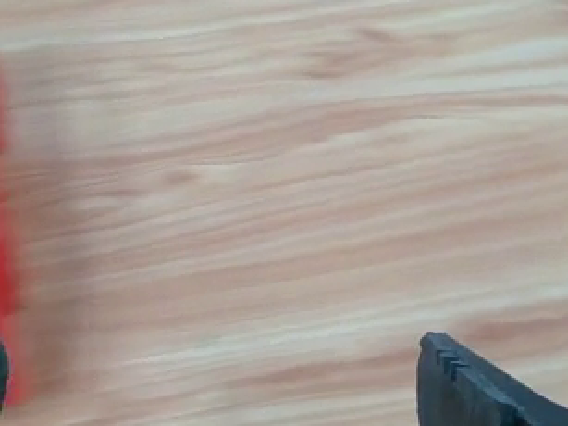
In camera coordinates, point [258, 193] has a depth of 387mm.
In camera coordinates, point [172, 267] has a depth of 362mm.
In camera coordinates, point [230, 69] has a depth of 429mm.
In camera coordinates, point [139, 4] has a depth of 452mm.
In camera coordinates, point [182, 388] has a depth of 331mm.
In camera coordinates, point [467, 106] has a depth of 425mm.
